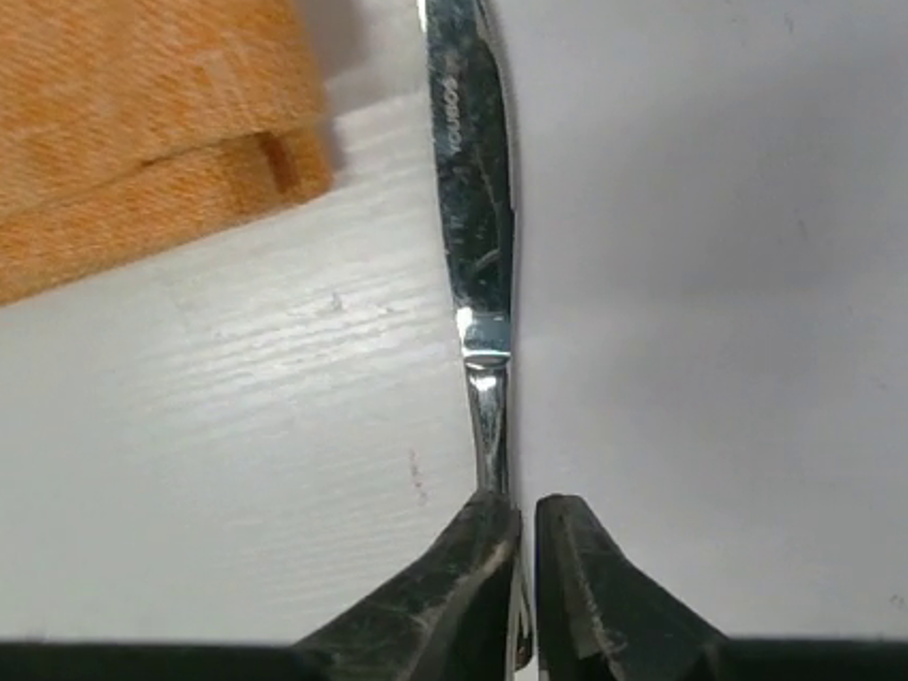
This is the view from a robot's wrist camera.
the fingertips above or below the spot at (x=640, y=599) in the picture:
Above
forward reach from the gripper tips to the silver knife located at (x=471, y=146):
6.7 cm
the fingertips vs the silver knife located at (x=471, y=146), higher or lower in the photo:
Lower
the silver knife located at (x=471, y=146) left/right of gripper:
Left
